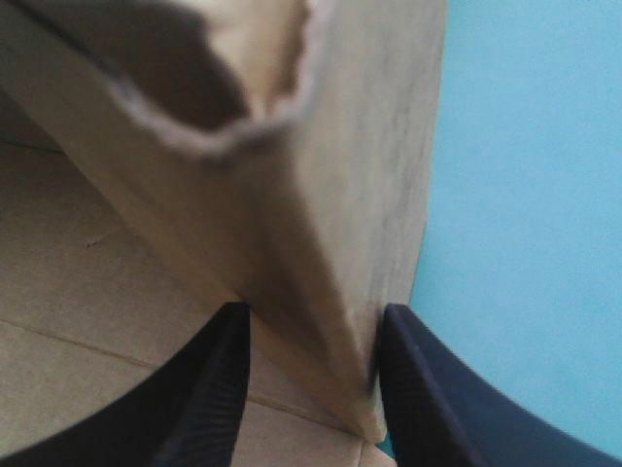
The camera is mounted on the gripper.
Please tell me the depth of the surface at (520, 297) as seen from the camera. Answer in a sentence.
Seen from the camera, the surface at (520, 297) lies at a depth of 21.1 cm.
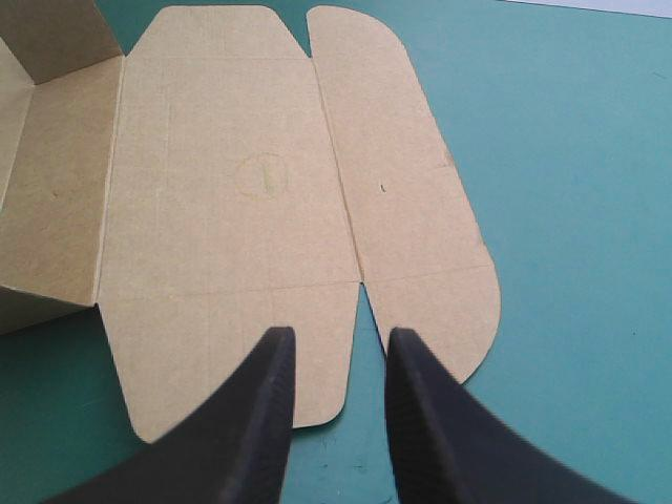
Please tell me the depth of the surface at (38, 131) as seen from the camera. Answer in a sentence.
Seen from the camera, the surface at (38, 131) lies at a depth of 46.1 cm.
